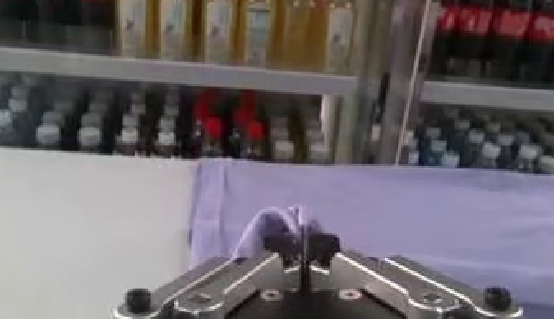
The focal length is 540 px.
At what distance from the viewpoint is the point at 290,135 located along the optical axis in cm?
113.8

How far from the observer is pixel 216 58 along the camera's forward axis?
95.9 centimetres

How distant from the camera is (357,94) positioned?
990 millimetres

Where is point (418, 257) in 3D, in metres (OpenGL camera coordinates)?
(0.093, -0.064, -0.366)

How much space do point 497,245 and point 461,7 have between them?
70.8cm

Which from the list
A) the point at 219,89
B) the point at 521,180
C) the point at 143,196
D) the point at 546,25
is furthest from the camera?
the point at 219,89

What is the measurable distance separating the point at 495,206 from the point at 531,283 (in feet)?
0.311

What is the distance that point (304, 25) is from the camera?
966 millimetres

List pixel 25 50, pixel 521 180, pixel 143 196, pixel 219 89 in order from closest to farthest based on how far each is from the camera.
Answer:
pixel 143 196
pixel 521 180
pixel 25 50
pixel 219 89

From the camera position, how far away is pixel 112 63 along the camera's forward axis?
3.007ft

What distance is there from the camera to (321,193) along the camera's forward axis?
42.4 centimetres

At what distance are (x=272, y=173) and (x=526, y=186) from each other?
0.741ft

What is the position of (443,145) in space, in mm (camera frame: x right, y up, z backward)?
(348, 31, -1146)

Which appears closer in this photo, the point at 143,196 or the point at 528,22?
the point at 143,196

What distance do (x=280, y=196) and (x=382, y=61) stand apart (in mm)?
561

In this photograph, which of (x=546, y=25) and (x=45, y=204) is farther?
(x=546, y=25)

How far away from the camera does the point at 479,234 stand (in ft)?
1.315

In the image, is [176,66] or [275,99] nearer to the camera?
[176,66]

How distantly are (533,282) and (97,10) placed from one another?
2.619 feet

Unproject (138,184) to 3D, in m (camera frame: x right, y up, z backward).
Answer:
(-0.102, -0.018, -0.401)

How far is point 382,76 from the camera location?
2.966 ft

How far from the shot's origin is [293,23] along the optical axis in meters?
0.959

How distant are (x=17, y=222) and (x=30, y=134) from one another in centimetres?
72.0
